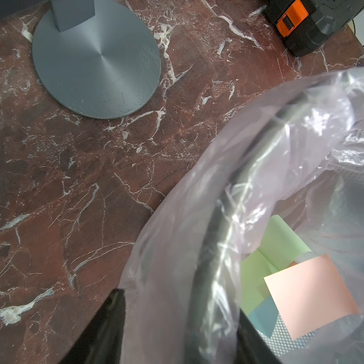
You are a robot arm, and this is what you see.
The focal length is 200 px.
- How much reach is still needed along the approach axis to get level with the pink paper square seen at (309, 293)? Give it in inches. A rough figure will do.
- Roughly 3 inches ahead of the tips.
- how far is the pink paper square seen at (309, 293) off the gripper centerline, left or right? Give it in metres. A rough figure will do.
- Something like 0.14 metres to the right.
